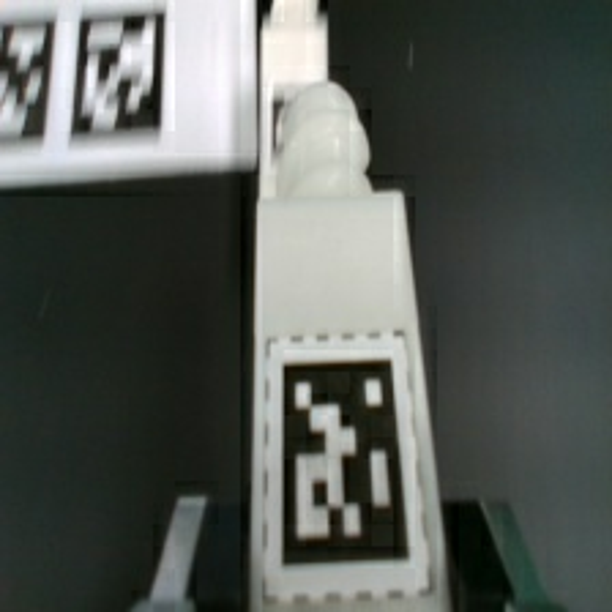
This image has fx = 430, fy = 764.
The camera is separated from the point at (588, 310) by 20.6 centimetres.
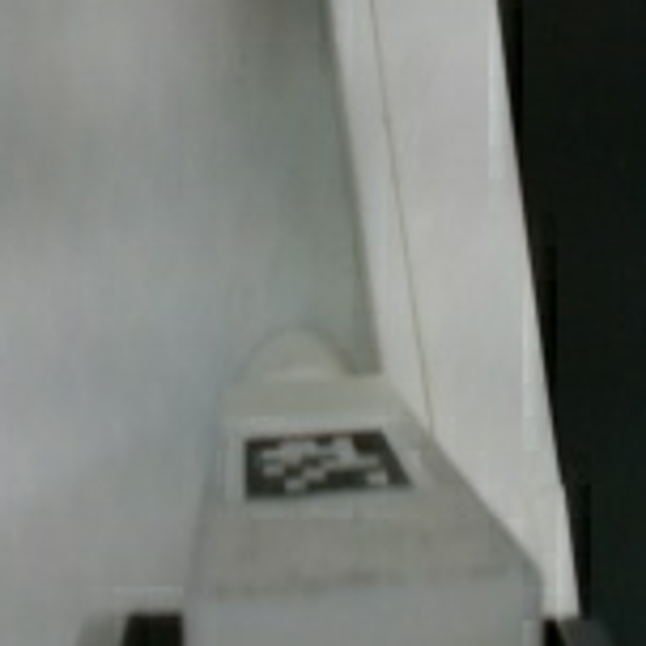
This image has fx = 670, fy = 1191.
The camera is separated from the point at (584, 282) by 14.9 centimetres.
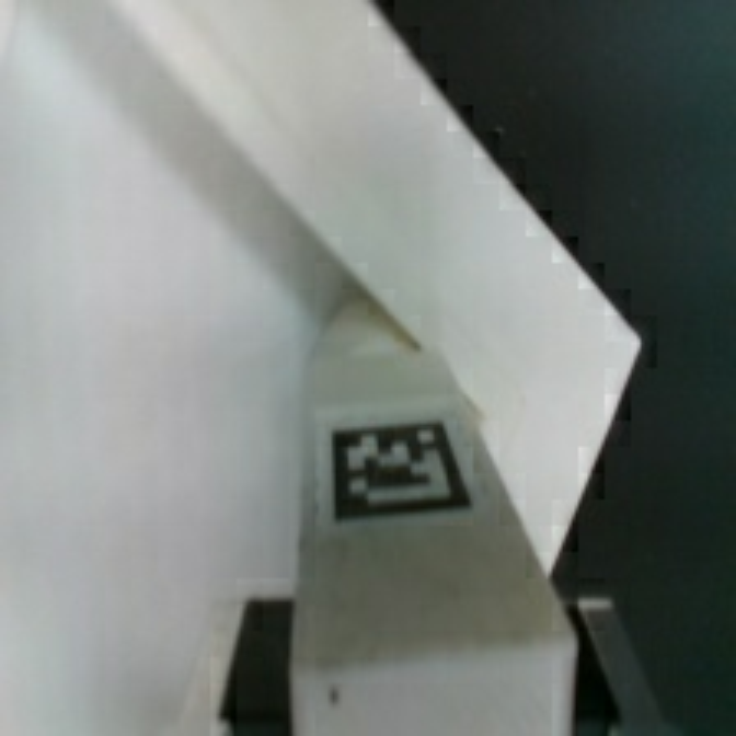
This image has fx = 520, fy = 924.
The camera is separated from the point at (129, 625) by 15.3 centimetres.
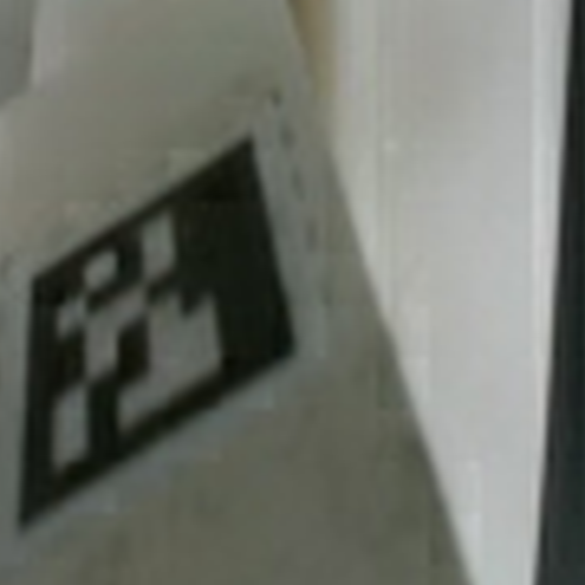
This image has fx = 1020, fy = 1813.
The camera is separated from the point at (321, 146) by 8.4 centimetres.
